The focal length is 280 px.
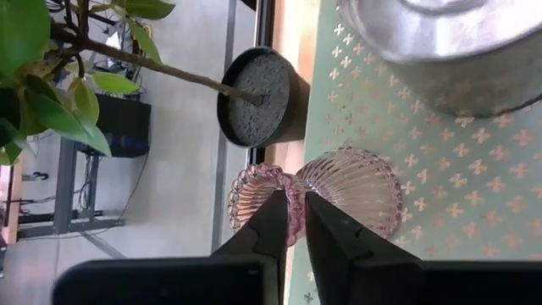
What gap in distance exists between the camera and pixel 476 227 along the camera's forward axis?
138 mm

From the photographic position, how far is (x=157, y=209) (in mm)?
2360

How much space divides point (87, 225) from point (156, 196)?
88.7 cm

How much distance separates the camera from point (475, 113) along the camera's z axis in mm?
133

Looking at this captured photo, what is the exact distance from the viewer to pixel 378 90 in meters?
0.174

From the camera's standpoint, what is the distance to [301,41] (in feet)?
1.371

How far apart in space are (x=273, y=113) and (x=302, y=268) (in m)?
0.176

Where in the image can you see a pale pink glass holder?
(338,190)

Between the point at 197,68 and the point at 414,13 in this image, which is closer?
the point at 414,13

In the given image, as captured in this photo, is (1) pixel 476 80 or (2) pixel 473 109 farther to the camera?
(2) pixel 473 109

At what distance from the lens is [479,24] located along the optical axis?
0.073 metres

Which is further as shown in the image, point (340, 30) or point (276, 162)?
point (276, 162)

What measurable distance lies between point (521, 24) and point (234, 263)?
0.289ft

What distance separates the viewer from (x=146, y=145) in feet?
8.276

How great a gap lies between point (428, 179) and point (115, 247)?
3278mm

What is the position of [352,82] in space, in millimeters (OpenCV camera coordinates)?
(53, -48, 184)

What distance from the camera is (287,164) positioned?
1.355ft

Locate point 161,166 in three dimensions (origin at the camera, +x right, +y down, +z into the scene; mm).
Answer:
(-976, 103, 2384)
